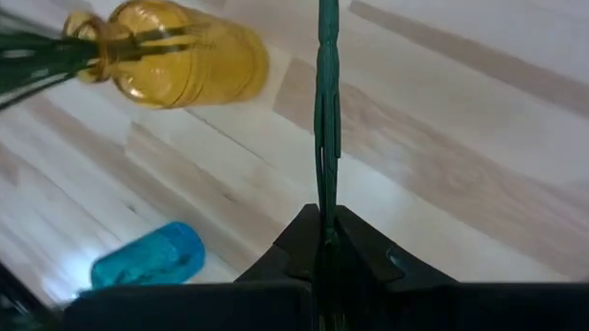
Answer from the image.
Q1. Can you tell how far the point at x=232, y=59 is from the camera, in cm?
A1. 20.7 cm

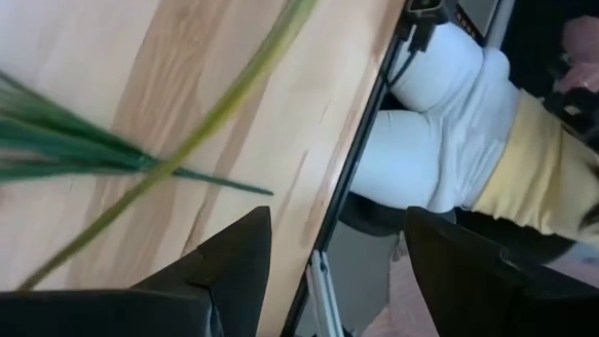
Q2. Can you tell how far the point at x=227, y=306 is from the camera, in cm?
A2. 6.7 cm

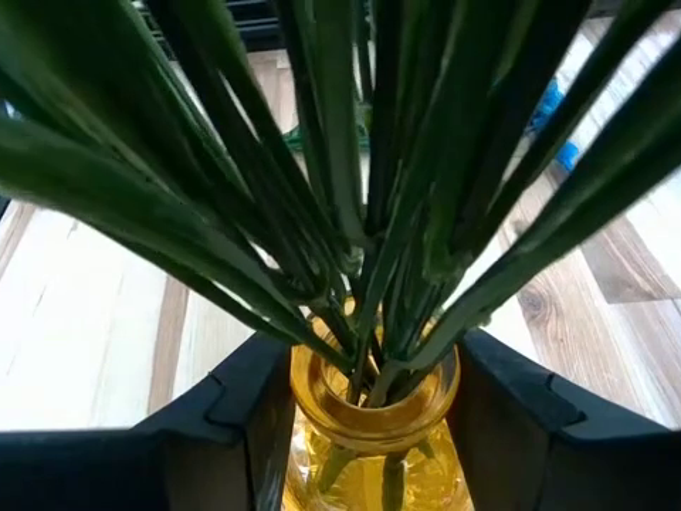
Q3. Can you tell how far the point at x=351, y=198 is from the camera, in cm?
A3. 6.2 cm

